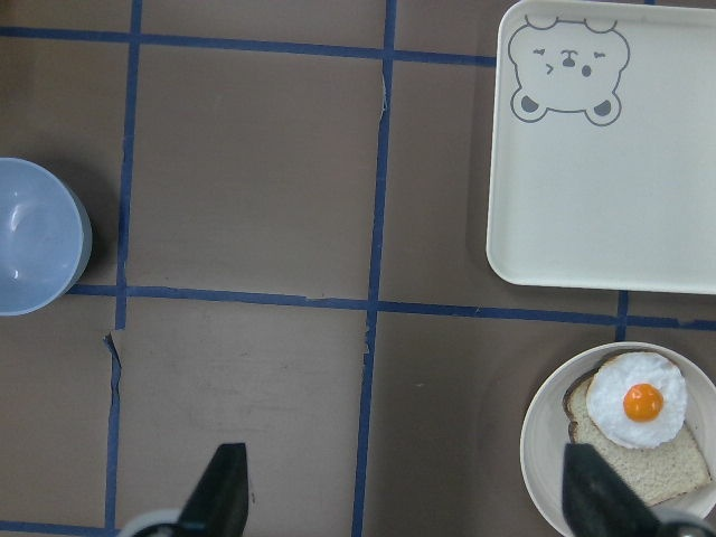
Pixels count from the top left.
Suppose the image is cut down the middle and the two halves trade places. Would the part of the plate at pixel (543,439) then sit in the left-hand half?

Yes.

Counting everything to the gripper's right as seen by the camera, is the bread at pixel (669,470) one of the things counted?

Yes.

